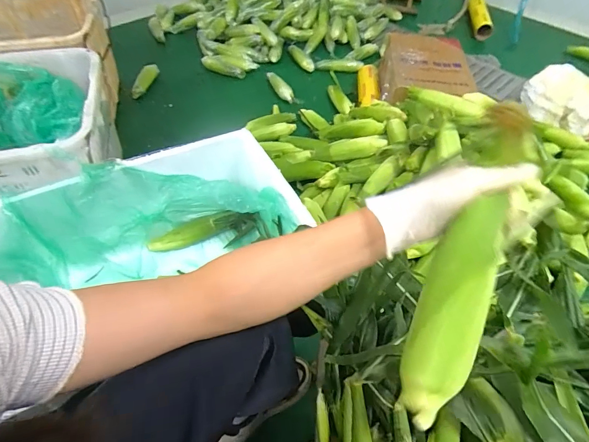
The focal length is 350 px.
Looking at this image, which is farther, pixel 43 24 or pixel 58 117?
pixel 43 24

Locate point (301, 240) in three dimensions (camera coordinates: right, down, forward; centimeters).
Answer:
(0.7, 1.9, 34.0)

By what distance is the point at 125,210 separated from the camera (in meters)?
0.868

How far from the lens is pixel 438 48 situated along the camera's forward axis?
55.99 inches

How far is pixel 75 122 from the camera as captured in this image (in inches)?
34.71

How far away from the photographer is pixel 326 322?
19.49 inches

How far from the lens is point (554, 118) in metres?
1.329

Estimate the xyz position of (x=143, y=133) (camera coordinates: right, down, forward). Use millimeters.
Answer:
(-624, -361, 1445)

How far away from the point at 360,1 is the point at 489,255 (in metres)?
1.953

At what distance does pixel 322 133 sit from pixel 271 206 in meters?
0.560

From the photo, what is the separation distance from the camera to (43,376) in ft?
0.678

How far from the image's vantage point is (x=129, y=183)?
81.7 cm

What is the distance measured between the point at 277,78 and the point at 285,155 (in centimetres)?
53.2

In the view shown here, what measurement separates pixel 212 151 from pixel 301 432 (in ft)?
2.183

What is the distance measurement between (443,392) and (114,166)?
749 millimetres

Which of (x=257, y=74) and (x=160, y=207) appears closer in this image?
(x=160, y=207)

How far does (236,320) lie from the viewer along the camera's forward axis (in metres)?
0.338

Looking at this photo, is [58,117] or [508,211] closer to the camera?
[508,211]

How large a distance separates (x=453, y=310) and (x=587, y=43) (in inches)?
86.18

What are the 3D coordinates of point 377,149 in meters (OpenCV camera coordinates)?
(0.252, -0.216, 1.061)

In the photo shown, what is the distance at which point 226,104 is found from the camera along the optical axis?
5.081 ft

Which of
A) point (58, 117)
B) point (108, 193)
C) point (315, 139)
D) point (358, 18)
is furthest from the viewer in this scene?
point (358, 18)

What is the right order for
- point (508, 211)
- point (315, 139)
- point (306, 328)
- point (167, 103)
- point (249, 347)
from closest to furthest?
point (508, 211) < point (249, 347) < point (306, 328) < point (315, 139) < point (167, 103)
